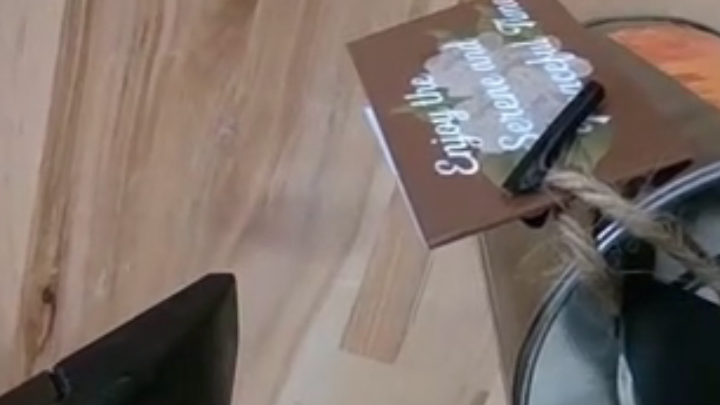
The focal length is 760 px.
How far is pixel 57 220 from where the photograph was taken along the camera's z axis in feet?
0.67

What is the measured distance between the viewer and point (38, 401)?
6.7cm

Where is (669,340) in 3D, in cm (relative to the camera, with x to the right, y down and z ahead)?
(3.8, 1.7, 9.2)

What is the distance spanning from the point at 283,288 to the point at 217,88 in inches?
2.26

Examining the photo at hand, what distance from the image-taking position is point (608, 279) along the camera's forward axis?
0.10m

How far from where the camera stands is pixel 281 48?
183mm

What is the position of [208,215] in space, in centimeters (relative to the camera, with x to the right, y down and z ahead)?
(-4.0, 0.3, 20.2)

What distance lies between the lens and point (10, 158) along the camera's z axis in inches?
7.83

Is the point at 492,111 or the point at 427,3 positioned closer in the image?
the point at 492,111

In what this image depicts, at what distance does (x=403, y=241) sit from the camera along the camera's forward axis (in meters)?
0.20

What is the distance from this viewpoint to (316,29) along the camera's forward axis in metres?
0.18

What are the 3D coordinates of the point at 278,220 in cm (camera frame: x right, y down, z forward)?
(-2.1, 0.5, 20.1)

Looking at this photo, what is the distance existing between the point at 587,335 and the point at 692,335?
20 millimetres

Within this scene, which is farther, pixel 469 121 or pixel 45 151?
pixel 45 151

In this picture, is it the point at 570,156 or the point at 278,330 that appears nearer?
the point at 570,156

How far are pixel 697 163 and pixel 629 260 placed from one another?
15 millimetres

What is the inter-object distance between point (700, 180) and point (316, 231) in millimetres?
123

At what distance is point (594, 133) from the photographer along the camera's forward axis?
10.0cm

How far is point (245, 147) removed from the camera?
0.19m

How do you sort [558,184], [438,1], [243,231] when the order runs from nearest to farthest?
[558,184], [438,1], [243,231]

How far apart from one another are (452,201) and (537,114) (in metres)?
0.02

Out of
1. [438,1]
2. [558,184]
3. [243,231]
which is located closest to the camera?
[558,184]
